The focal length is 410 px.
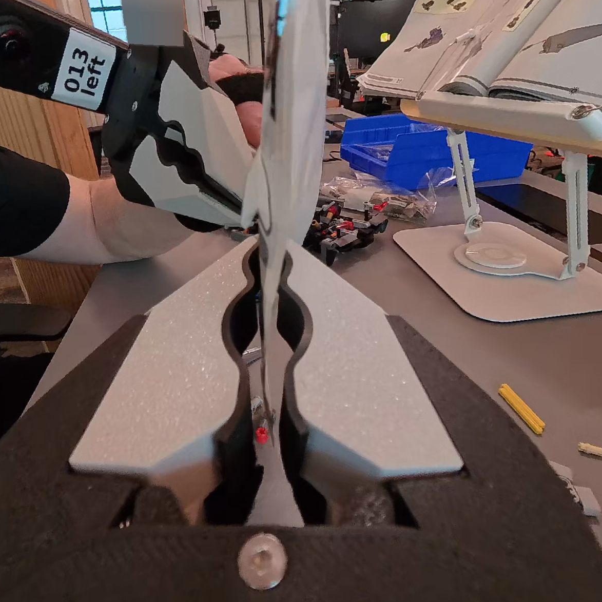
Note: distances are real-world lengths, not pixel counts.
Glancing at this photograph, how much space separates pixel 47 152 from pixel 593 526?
35.39 inches

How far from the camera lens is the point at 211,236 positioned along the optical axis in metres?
0.59

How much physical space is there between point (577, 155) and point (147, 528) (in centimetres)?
42.2

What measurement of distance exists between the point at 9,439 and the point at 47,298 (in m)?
0.97

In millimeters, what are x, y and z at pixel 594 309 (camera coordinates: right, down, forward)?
(265, 4, 405)

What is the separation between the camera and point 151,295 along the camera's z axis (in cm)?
44.3

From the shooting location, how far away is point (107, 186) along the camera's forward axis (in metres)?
0.46

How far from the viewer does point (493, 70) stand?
0.39 m

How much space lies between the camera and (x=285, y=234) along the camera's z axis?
0.11 meters

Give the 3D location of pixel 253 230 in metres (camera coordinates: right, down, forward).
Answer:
(-0.071, -0.105, 0.578)

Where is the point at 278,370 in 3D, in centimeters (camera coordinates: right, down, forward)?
(-2.1, 5.4, 34.3)

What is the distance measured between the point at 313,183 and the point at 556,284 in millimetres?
418

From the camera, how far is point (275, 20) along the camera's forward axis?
78 millimetres

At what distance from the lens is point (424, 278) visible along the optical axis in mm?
471

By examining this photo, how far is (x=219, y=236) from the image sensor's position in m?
0.59

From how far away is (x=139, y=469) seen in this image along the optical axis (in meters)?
0.06
